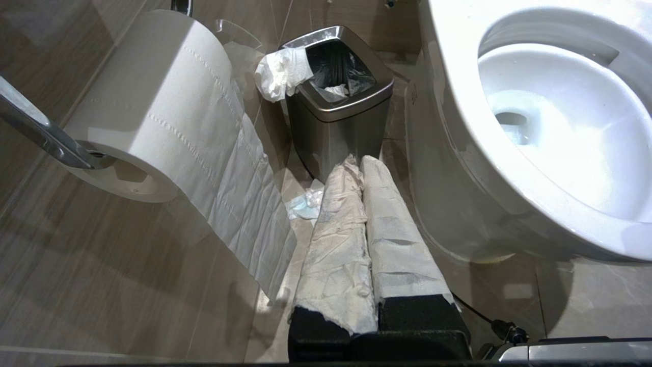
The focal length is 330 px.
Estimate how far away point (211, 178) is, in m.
0.223
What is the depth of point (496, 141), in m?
0.411
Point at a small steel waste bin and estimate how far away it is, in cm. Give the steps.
Position in the image: (338, 128)
Opposite edges: (329, 27), (350, 153)
Apparent size = √((350 - 329)² + (153 - 27)²) = 128 px
True size ≈ 27.5 cm
Depth = focal length · true size / apparent size = 330 · 27.5 / 128 = 70.9 cm
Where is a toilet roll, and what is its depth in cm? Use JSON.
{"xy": [159, 116], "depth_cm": 17.6}
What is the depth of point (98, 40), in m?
0.249
